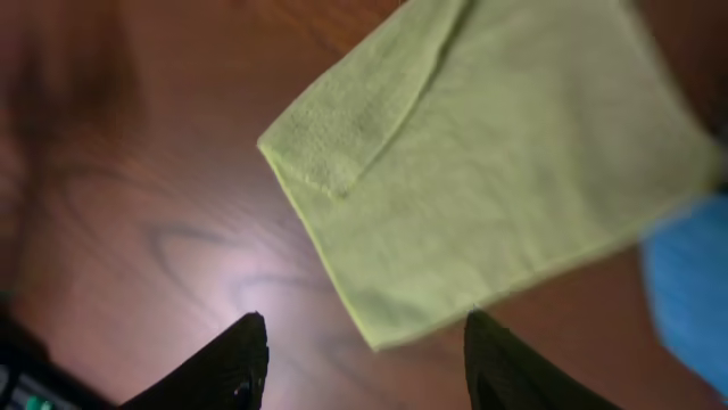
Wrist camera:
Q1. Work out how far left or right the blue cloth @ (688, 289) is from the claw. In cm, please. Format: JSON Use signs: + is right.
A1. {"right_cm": 22.6}

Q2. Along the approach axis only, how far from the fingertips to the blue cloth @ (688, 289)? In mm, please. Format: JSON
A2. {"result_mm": 135}

